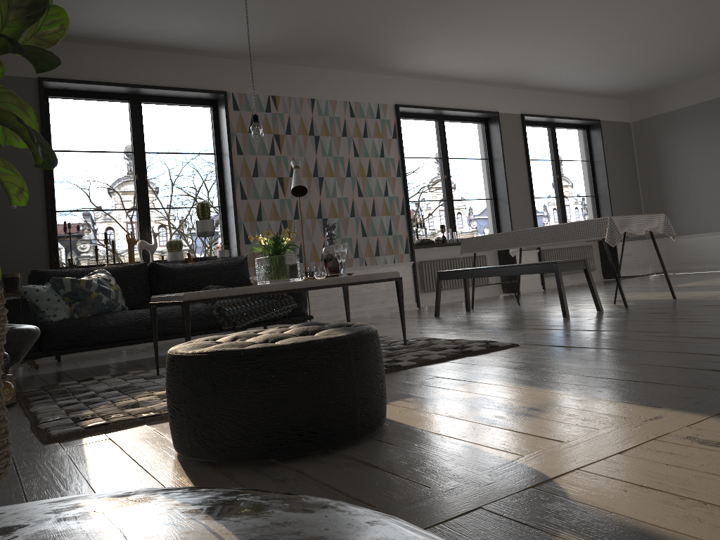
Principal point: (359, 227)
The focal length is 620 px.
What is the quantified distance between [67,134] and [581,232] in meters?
34.9

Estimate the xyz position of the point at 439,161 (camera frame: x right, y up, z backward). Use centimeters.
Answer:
(110, 91, -861)

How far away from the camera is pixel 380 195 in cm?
771

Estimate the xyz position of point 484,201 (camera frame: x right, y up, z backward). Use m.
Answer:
(10.25, 2.14, -51.09)

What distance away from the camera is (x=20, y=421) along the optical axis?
9.38 ft

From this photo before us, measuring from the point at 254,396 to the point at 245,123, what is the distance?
5.42 meters

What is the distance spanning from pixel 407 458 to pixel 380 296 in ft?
19.1

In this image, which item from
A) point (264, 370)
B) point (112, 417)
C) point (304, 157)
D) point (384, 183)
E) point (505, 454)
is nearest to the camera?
point (505, 454)

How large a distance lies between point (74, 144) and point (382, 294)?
106 ft

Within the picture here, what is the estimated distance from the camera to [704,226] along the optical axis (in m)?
9.72

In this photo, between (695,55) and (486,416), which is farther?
(695,55)

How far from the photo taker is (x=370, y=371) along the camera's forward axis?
196 centimetres

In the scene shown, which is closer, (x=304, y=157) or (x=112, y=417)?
(x=112, y=417)

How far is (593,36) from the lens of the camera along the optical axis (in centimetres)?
728

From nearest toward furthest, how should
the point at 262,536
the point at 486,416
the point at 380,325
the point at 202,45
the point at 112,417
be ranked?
the point at 262,536
the point at 486,416
the point at 112,417
the point at 380,325
the point at 202,45

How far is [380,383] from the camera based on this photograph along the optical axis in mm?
2020

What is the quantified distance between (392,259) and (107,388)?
15.2 ft

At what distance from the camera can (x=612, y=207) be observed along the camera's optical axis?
10.1 m

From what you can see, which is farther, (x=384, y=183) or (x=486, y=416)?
(x=384, y=183)

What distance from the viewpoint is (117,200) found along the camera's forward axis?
35.8 meters

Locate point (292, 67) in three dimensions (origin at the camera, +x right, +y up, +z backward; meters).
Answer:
(-0.78, 1.86, -7.26)

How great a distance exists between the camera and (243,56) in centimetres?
681

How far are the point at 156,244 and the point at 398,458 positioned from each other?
16.6ft
